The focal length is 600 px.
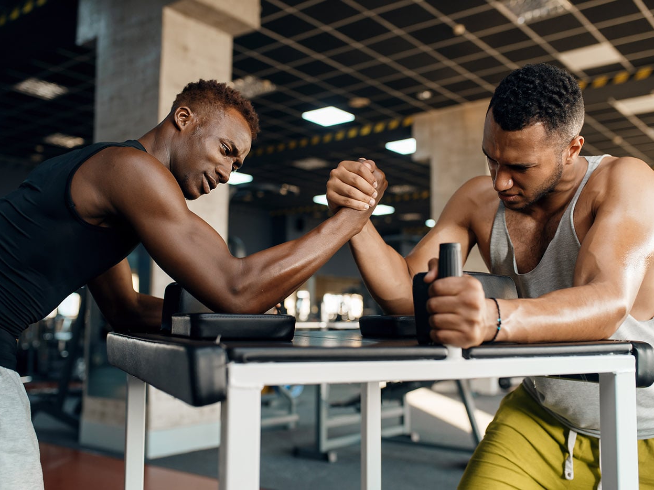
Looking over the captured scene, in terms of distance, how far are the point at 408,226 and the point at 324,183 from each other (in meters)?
6.54

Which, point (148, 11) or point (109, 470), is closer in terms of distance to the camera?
point (109, 470)

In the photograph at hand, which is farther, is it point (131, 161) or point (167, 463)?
point (167, 463)

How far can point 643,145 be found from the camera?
964cm

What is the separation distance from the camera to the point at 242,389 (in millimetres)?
685

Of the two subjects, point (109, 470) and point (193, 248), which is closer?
point (193, 248)

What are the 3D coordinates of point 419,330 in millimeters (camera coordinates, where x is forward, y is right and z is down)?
(864, 133, 123)

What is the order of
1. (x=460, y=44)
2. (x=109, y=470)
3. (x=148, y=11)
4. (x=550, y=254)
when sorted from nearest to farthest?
(x=550, y=254) → (x=109, y=470) → (x=148, y=11) → (x=460, y=44)

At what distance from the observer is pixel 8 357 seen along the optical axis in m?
1.20

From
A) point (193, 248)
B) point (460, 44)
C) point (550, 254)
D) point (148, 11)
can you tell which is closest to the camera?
point (193, 248)

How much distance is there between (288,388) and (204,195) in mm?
2271

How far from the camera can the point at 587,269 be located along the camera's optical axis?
1118 mm

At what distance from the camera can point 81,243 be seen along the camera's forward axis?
1226 millimetres

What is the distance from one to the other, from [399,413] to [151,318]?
3.60 meters

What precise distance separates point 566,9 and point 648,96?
110 inches

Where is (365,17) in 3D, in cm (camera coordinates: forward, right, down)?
(557, 36, -211)

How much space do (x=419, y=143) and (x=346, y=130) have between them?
4.16 feet

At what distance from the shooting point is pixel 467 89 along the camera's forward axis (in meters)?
7.34

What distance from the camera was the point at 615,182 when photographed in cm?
126

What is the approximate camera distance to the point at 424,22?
18.5 feet

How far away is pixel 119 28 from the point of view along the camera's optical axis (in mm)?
4927

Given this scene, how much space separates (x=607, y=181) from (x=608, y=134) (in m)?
8.75

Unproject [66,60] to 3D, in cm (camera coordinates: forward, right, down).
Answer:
(666, -288, -204)
